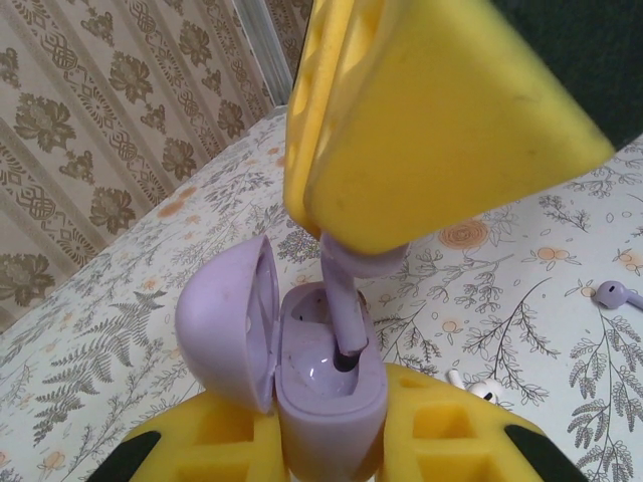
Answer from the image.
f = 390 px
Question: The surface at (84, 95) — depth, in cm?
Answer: about 52.3 cm

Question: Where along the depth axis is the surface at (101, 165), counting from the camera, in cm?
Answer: about 54.8 cm

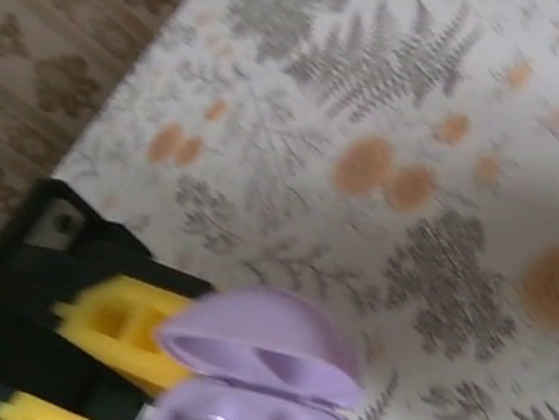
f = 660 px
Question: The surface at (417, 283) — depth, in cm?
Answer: about 31.5 cm

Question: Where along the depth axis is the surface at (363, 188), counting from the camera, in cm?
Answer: about 37.2 cm

